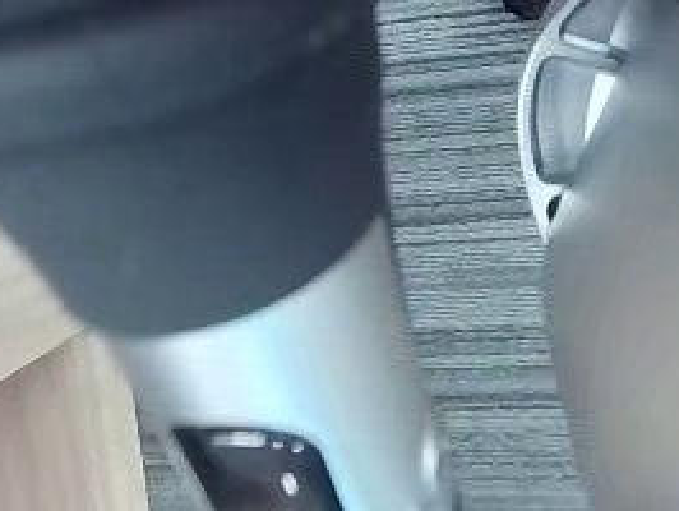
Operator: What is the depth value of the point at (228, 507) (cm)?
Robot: The point at (228, 507) sits about 6.6 centimeters away.
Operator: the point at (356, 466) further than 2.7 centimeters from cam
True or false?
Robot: true
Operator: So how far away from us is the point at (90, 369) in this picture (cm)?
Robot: Depth: 68.3 centimeters.
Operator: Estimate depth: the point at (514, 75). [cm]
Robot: Around 57.3 centimeters.
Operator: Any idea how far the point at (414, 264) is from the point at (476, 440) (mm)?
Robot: Approximately 157 millimeters.
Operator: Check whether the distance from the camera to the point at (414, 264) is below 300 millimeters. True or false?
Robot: false
